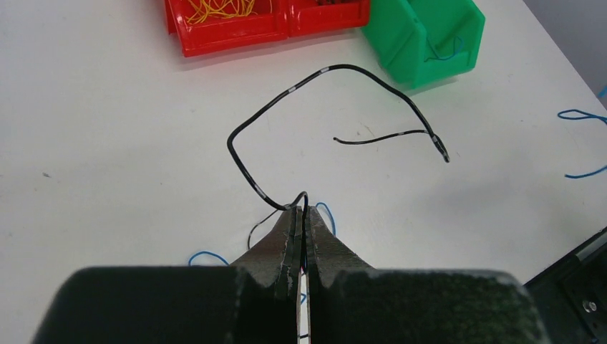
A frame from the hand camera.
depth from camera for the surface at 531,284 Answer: about 35.7 centimetres
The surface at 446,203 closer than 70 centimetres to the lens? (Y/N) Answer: Y
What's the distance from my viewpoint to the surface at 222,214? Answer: about 29.1 centimetres
